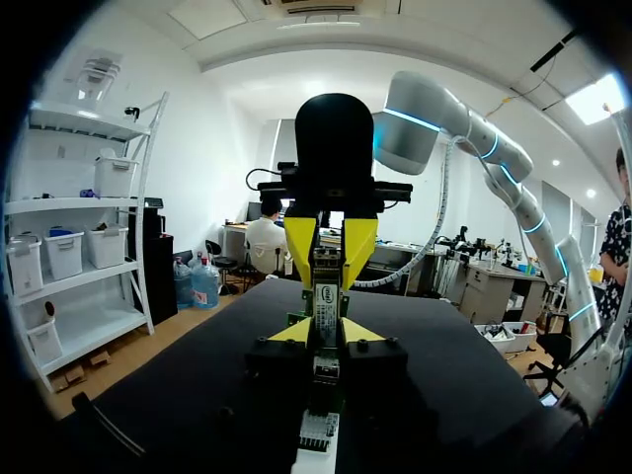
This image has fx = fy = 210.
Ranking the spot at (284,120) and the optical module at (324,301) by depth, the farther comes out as the spot at (284,120).
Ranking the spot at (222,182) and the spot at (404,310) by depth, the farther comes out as the spot at (222,182).
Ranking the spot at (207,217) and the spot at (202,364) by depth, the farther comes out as the spot at (207,217).
